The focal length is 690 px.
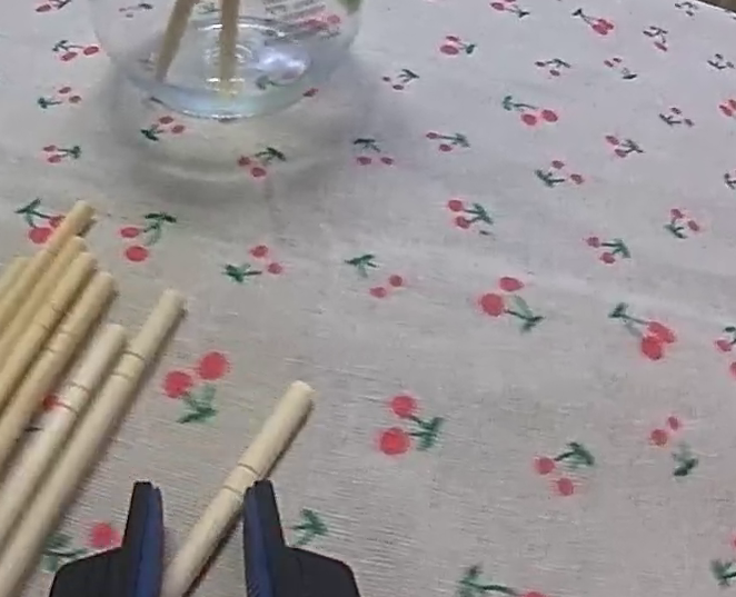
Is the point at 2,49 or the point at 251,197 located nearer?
the point at 251,197

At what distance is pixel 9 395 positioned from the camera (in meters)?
0.133

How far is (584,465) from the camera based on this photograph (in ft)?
0.463

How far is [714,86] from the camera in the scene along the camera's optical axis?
0.242 m

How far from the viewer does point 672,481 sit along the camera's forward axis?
140mm

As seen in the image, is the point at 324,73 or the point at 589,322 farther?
the point at 324,73

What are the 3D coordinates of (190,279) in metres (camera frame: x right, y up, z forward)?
(-0.042, 0.005, 0.160)

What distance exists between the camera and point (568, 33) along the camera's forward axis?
0.818 feet

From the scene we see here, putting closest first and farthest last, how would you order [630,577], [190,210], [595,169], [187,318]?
[630,577], [187,318], [190,210], [595,169]

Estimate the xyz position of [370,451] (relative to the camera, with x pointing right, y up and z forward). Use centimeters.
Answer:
(0.1, -3.1, 13.8)

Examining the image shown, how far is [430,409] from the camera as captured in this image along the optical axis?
146 mm

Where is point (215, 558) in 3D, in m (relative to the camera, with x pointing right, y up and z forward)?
(-0.027, -0.049, 0.120)

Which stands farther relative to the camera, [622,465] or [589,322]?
[589,322]

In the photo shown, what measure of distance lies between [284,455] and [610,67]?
0.634 ft

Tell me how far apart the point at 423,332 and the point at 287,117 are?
85 millimetres

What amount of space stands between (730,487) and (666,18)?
21.5 centimetres

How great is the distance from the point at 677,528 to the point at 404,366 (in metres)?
0.073

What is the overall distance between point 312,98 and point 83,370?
0.115 m

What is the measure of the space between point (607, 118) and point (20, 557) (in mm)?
215

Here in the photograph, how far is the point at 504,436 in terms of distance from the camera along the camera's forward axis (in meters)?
0.143

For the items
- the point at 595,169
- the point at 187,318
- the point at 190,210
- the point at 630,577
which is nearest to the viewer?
the point at 630,577

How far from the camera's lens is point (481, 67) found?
0.753 feet

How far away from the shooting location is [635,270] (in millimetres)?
178
